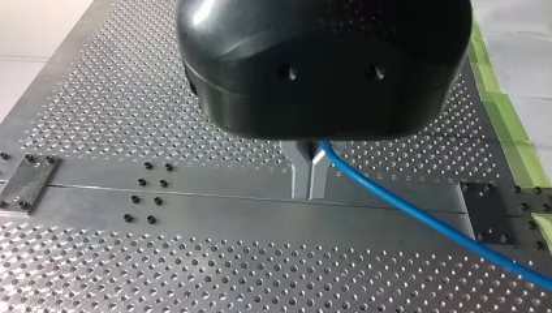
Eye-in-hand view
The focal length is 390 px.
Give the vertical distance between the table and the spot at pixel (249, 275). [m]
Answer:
0.000 metres
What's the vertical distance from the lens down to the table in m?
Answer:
0.438 metres
